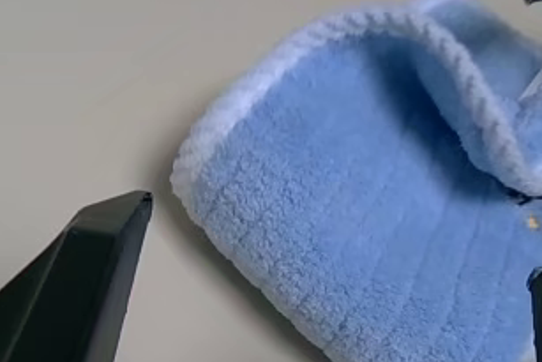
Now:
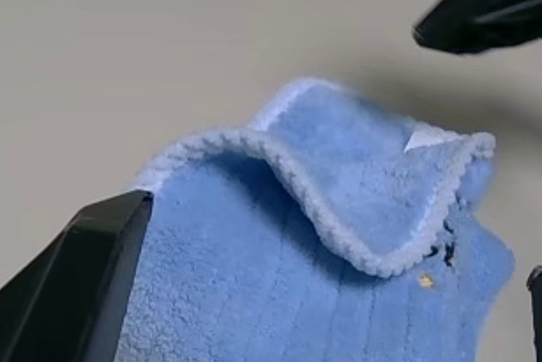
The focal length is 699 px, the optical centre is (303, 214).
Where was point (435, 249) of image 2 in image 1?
out of view
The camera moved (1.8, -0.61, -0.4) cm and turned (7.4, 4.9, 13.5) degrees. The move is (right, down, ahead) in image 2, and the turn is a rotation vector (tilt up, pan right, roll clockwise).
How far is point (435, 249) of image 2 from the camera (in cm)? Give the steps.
In image 1: out of view, so can't triangulate
Estimated depth ≈ 27.3 cm
